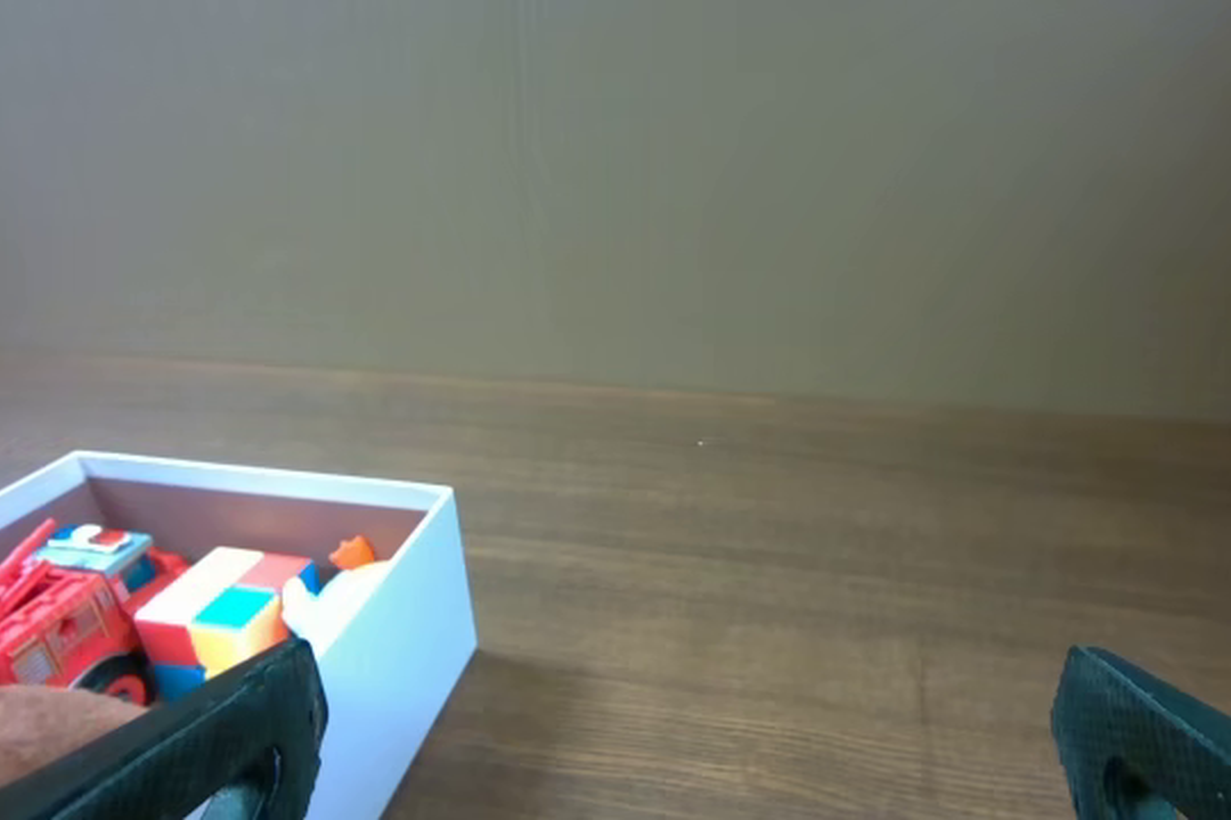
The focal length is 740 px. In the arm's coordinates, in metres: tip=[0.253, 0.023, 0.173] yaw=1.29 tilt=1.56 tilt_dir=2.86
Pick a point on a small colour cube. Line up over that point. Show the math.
Small colour cube: pixel (238, 627)
Going straight down, the gripper lands: below the image
Error right in the image ≈ -0.182 m
Error up in the image ≈ 0.160 m
Image right, in the arm's axes = (cos(yaw), sin(yaw)) = (cos(1.29), sin(1.29)) = (0.277, 0.961)
Image up, in the arm's axes = (-sin(yaw), cos(yaw)) = (-0.961, 0.277)
Move = error right * image right + error up * image up = -0.182 * (0.277, 0.961) + 0.160 * (-0.961, 0.277) = (-0.204, -0.131) m
Target = tip + move = (0.253, 0.023) + (-0.204, -0.131) = (0.049, -0.108) m
Distance to move = sqrt((-0.204)^2 + (-0.131)^2) = 0.242 m
Lined up already (within 0.02 m)? 0.242 >= 0.02, so no
